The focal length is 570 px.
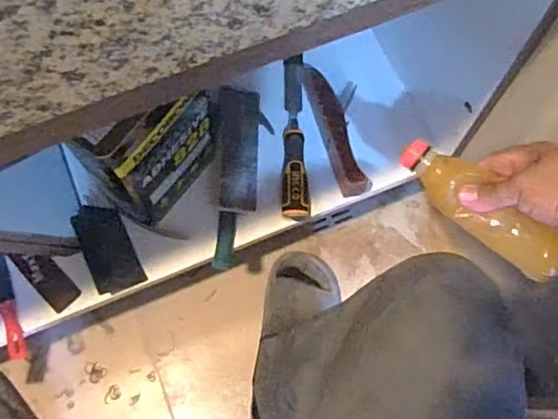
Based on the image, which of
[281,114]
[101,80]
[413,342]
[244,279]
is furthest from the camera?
[244,279]

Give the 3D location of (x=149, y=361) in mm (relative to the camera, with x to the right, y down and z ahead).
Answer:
(-205, 241, 908)

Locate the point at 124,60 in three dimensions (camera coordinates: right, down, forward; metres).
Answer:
(-0.080, -0.077, 0.296)

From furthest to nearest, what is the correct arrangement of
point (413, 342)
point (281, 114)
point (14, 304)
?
1. point (281, 114)
2. point (14, 304)
3. point (413, 342)

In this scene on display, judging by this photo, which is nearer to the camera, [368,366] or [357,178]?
[368,366]

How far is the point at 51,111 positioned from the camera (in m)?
0.31

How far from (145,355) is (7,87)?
70.2cm

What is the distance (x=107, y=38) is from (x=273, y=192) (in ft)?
1.78

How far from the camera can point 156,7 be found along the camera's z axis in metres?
0.27

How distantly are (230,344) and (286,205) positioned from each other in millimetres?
268

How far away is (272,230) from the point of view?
2.632 feet

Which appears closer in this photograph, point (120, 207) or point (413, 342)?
point (413, 342)

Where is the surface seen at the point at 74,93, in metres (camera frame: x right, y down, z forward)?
(-0.109, -0.061, 0.304)

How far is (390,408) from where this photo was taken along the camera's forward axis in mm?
419

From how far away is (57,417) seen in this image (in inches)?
34.53

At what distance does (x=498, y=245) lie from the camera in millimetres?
541

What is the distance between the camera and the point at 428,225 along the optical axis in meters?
0.98

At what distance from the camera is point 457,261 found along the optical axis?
0.46 meters

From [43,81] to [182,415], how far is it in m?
0.71

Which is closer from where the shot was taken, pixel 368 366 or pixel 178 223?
pixel 368 366

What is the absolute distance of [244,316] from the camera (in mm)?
931

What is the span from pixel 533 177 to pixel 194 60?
31.9cm

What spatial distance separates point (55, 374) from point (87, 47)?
29.80 inches
